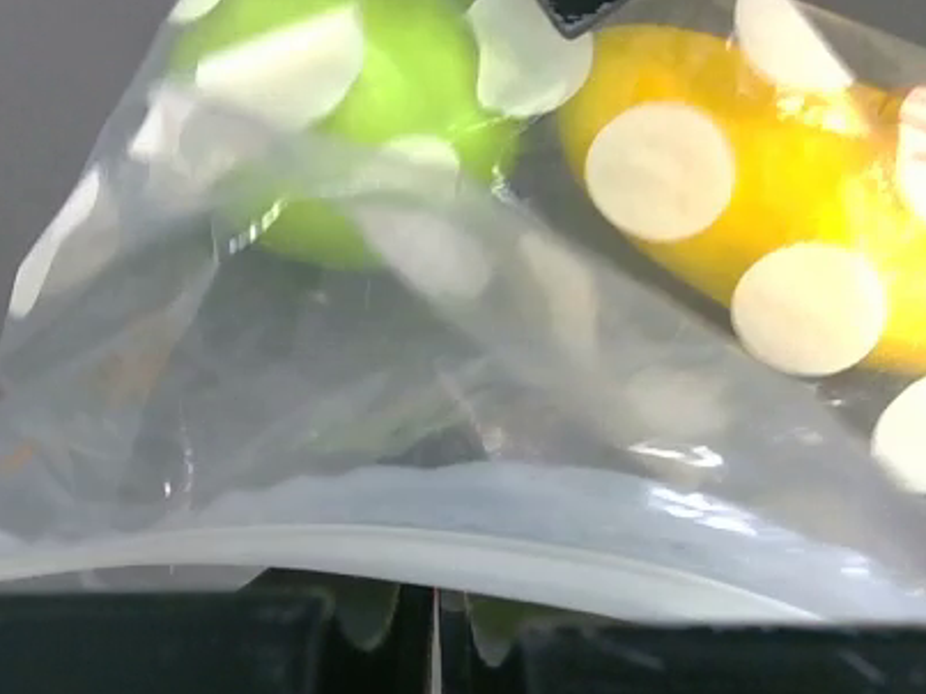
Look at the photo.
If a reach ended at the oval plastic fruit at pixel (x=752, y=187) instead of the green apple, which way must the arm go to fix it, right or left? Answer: left
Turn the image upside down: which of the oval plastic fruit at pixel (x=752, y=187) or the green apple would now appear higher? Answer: the oval plastic fruit
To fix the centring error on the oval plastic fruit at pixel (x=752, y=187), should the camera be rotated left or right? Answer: right
